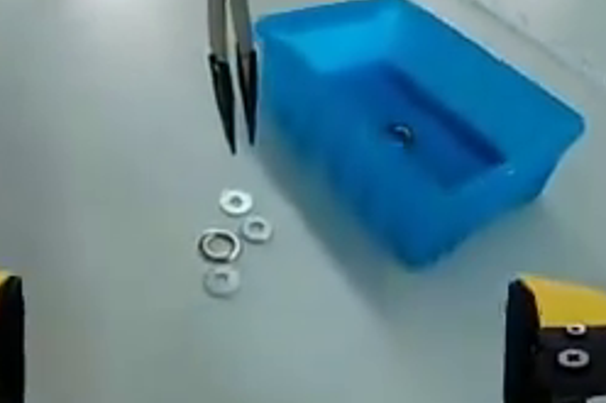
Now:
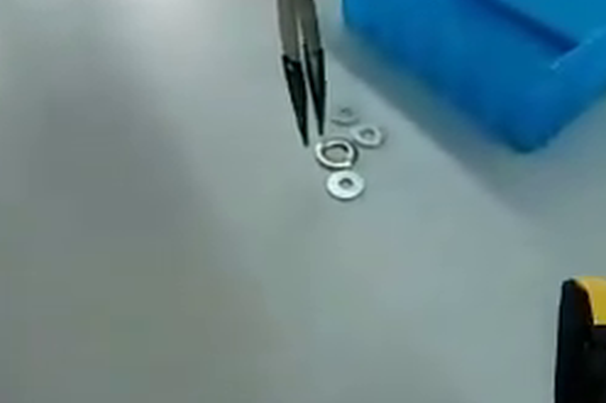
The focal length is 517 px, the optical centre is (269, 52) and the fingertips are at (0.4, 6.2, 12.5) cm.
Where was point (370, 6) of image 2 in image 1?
[286, 90]
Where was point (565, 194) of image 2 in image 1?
[448, 316]
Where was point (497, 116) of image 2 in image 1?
[388, 228]
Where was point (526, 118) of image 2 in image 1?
[419, 233]
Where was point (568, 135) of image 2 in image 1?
[466, 250]
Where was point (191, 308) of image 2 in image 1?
[59, 376]
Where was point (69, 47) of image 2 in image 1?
[8, 60]
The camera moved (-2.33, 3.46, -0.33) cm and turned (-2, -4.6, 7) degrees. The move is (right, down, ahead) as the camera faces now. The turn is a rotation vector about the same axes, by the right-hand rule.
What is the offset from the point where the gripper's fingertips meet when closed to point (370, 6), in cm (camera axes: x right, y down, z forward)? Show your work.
In image 1: (286, 90)
Lens distortion: small
With the camera's turn undone = (286, 90) rotated by (2, 4.6, -7) degrees = (331, 67)
Shift in y = 67 − 6 = 61 px
Pixels from centre = 67 − 52 = 15 px
Depth = (focal length × move down − pixels from centre × move ahead) ÷ shift = (517 × 3.46 − 15 × (-0.33)) ÷ 61 = (1788.82 − (-4.95)) ÷ 61 = 1793.77 ÷ 61 = 29.4 cm
Right of the camera = (x − centre x) × depth ÷ focal length = (370 − 269) × 29.4 ÷ 517 = 5.7 cm
Down from the camera = (y − centre y) × depth ÷ focal length = (6 − 52) × 29.4 ÷ 517 = -2.6 cm
Offset = (right, down, depth) − fingertips = (5.7, -2.6, 29.4) − (0.4, 6.2, 12.5) = (5.3, -8.8, 16.9) cm
Between the fingers? no
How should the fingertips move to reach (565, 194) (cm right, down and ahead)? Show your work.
In image 1: (448, 316)
Lens distortion: too large to triangulate
Depth by eye ≈ 19.4 cm
Right of the camera ≈ 13.0 cm
Down from the camera ≈ 6.2 cm
Offset = (right, down, depth) − fingertips = (13.0, 6.2, 19.4) − (0.4, 6.2, 12.5) = (12.6, 0.0, 6.9) cm
Between the fingers? no
